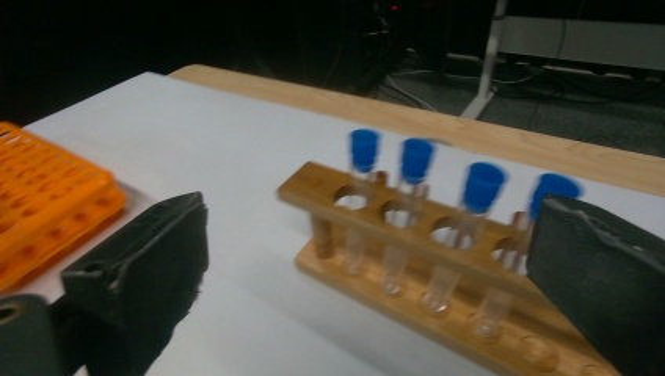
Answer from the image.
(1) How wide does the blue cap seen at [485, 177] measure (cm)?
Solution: 1.3 centimetres.
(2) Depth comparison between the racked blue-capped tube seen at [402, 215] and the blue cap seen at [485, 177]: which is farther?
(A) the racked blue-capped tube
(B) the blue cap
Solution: (A) the racked blue-capped tube
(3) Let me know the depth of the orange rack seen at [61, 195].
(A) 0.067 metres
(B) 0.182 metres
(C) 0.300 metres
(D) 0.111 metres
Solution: (C) 0.300 metres
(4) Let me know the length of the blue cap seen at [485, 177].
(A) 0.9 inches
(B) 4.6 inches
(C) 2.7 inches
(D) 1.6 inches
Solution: (A) 0.9 inches
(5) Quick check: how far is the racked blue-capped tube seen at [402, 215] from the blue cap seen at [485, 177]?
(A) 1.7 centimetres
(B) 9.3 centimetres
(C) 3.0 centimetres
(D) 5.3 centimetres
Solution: (D) 5.3 centimetres
